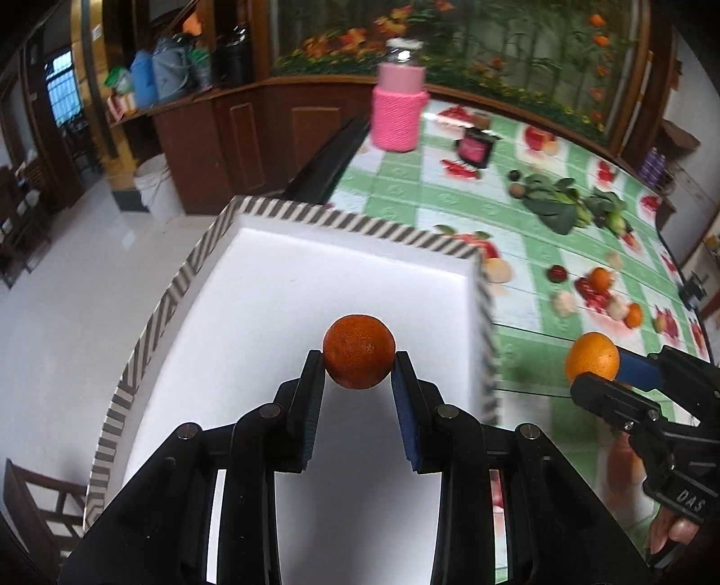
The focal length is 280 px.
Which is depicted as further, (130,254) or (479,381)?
(130,254)

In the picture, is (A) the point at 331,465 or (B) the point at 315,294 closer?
(A) the point at 331,465

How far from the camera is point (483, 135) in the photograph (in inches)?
14.00

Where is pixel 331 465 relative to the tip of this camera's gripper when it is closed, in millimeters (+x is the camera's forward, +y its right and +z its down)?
(12, -15, 67)

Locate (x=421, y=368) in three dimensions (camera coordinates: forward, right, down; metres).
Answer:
(0.186, 0.045, 0.052)

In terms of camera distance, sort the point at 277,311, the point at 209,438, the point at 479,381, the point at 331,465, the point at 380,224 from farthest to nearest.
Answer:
the point at 380,224 → the point at 277,311 → the point at 479,381 → the point at 331,465 → the point at 209,438

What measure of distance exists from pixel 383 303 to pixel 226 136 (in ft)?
4.232

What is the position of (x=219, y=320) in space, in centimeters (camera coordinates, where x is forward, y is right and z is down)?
(18.8, -10.2, 2.0)

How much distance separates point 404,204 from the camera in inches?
12.23

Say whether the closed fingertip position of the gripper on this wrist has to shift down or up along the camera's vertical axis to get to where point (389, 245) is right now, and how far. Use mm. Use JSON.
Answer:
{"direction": "up", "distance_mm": 77}

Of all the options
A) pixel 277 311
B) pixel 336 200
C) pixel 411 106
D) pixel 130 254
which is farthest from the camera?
pixel 130 254

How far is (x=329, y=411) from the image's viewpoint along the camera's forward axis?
16.3cm

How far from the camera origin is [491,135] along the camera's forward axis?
1.185 feet

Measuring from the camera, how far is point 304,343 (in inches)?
7.42

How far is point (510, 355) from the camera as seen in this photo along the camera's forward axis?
0.200m

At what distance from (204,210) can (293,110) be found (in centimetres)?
77.9

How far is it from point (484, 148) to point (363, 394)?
15.81 inches

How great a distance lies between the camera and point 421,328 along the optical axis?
206 mm

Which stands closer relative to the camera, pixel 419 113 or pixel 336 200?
pixel 336 200

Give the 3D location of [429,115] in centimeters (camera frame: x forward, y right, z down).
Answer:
(46.7, 14.7, -36.3)

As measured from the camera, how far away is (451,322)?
211mm

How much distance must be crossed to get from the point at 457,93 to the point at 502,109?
0.207 metres

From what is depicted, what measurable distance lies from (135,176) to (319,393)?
190.3 centimetres

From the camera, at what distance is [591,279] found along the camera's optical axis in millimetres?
240

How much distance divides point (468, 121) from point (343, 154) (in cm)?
29.7

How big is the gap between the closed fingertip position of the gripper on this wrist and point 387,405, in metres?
0.057

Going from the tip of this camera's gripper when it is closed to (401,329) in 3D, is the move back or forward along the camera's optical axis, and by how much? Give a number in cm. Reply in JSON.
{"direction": "forward", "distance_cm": 7.3}
